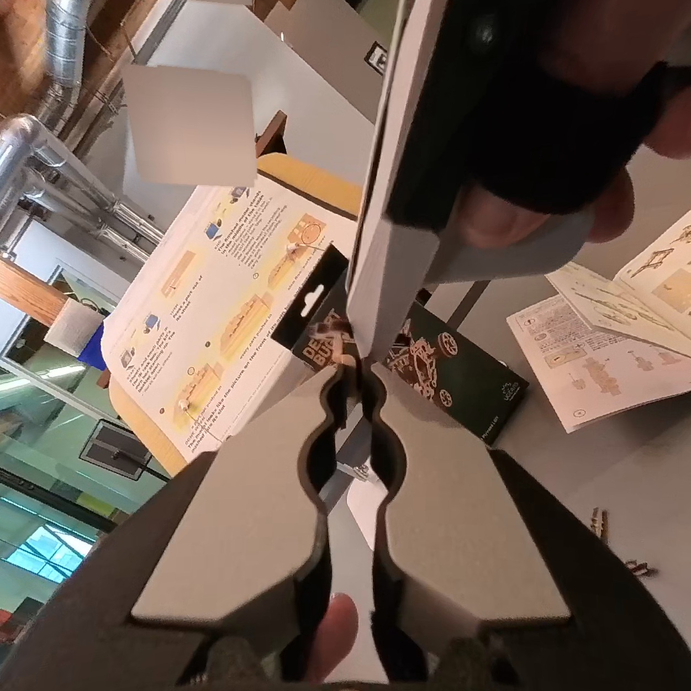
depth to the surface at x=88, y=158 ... 441.8cm.
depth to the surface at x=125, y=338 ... 54.1cm.
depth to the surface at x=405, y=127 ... 9.5cm.
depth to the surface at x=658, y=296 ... 31.5cm.
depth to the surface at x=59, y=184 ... 366.4cm.
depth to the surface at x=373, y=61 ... 299.9cm.
